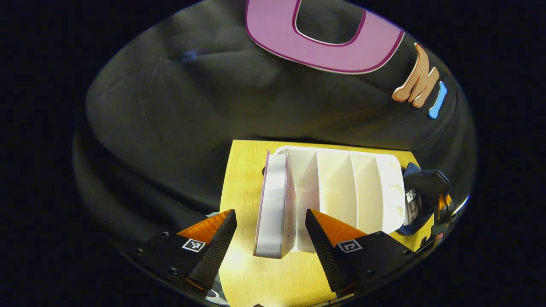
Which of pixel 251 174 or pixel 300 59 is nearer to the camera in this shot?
pixel 300 59

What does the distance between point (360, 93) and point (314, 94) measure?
0.429 ft

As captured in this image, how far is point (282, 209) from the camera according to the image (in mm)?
145

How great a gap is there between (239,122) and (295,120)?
0.163 meters

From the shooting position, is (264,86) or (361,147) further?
(361,147)

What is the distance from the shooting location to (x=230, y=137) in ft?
1.445

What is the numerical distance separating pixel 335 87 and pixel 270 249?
1.195 ft

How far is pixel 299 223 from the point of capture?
0.328 meters

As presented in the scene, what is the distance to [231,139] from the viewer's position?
0.455m

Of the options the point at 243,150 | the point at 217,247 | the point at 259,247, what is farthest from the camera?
the point at 243,150

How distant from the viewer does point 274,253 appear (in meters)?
0.107

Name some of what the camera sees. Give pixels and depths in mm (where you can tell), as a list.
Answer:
- bookshelf (354, 187): 244 mm
- schoolbag (422, 196)

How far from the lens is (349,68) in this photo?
19.4 centimetres

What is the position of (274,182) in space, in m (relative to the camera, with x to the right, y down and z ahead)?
(0.002, 0.039, 0.172)

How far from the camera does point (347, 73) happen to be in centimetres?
21.4

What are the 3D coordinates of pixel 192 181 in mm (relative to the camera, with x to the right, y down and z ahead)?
(-299, 106, 432)

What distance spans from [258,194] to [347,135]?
387 millimetres

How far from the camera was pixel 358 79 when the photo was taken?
0.226 m
